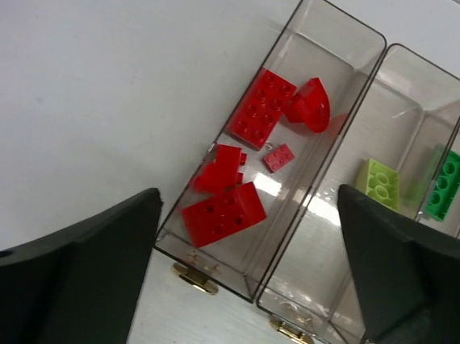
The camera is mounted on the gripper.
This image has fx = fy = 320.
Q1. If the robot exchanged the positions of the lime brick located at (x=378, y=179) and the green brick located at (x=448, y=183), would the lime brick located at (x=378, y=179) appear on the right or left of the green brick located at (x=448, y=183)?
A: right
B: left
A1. A

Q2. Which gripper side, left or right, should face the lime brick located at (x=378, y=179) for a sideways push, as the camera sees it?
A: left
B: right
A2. B

